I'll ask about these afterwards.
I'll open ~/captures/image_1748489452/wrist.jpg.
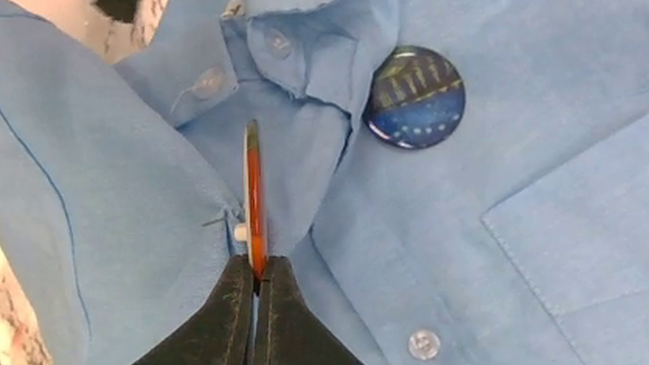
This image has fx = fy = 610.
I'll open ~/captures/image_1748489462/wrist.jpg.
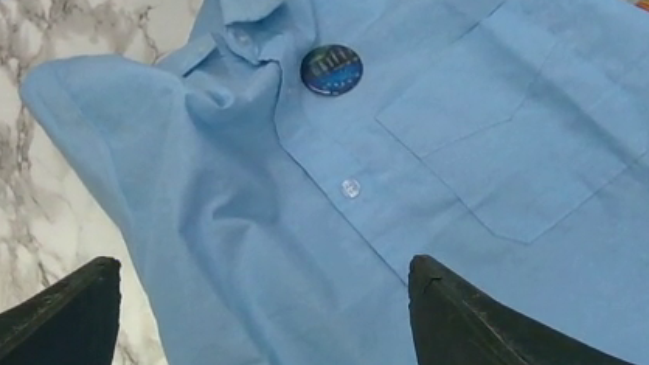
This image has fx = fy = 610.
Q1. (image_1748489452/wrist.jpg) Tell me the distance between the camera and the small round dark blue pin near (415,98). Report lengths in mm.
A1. Around 240 mm.

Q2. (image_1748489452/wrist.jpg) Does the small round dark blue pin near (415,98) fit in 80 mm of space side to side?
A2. Yep

